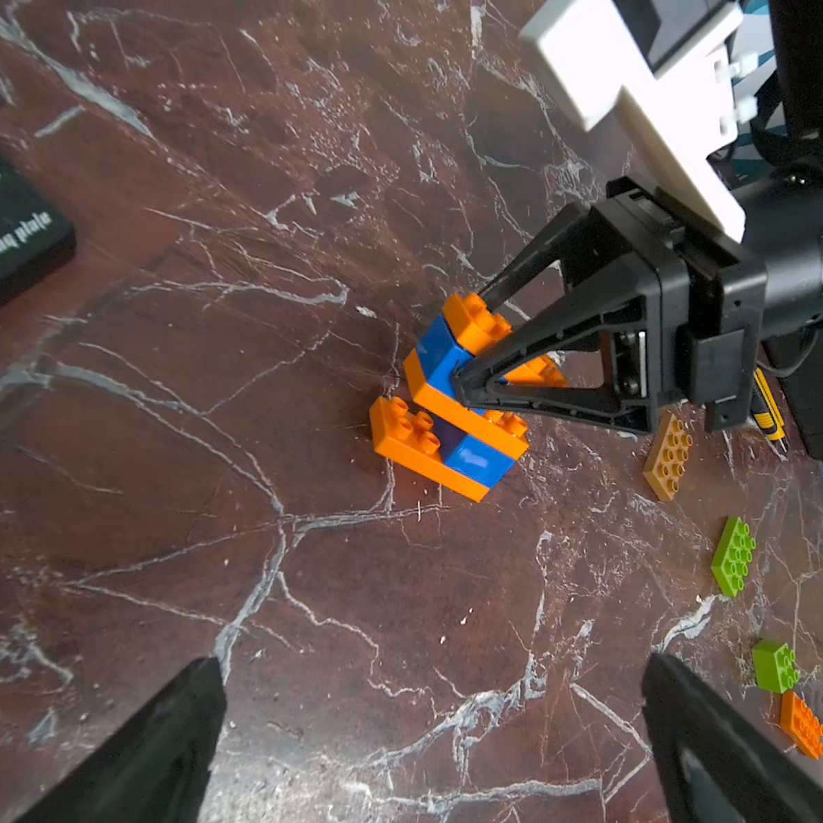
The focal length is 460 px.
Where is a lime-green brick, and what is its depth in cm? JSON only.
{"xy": [730, 562], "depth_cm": 40.3}
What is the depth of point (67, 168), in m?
0.17
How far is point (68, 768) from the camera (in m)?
0.14
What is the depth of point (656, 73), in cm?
13.3
